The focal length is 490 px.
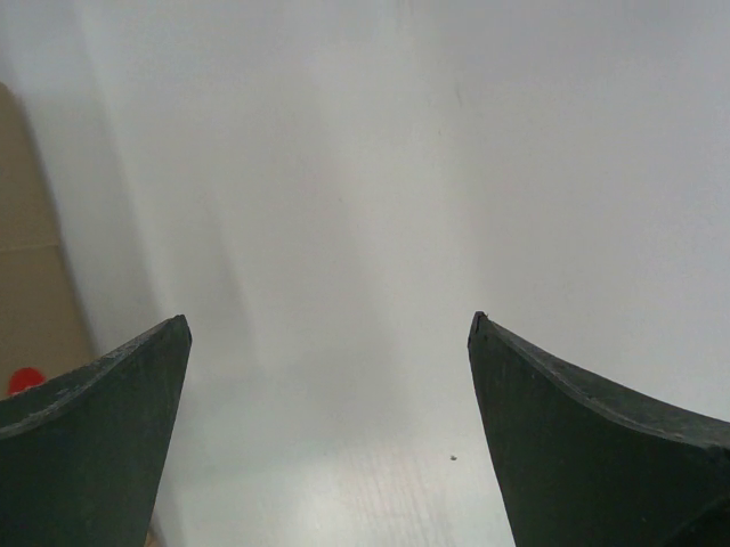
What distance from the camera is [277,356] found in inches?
11.47

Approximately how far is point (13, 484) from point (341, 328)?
0.731 ft

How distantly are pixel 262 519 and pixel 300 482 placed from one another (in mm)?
37

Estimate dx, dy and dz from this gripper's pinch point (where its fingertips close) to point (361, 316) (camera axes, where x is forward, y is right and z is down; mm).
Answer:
(134, 9, 8)

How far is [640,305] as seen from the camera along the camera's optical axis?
0.867ft

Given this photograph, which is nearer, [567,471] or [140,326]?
[567,471]

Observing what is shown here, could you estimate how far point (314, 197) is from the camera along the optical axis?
279 millimetres

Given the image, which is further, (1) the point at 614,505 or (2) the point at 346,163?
(2) the point at 346,163

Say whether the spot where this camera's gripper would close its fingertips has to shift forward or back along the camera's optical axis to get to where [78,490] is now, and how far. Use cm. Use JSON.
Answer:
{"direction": "back", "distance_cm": 6.7}

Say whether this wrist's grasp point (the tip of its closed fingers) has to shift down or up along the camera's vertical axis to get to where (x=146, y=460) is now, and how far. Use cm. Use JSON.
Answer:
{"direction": "down", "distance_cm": 2.8}

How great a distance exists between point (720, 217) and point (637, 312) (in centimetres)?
6.1

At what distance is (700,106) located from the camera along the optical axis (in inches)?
9.97

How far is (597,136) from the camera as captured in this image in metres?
0.259

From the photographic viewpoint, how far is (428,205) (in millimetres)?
272

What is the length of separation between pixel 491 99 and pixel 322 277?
0.132m

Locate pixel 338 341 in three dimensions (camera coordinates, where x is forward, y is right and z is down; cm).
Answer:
(28.6, -1.6, 3.9)

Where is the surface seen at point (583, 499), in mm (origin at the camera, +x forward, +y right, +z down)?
(86, 37, 38)

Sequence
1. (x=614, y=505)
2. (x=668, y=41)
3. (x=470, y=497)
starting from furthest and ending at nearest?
(x=470, y=497), (x=668, y=41), (x=614, y=505)

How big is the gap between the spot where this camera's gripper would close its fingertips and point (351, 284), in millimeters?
132

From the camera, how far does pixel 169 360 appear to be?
0.129 metres

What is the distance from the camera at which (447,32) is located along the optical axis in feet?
0.860

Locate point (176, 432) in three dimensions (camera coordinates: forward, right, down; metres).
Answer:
(0.305, -0.120, 0.101)

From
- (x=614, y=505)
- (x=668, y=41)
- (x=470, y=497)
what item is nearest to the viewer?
(x=614, y=505)

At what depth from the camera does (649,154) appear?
0.846ft

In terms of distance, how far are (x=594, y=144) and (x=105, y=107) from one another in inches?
10.93

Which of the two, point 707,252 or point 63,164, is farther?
point 63,164

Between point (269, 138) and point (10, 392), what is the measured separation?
18.8 cm
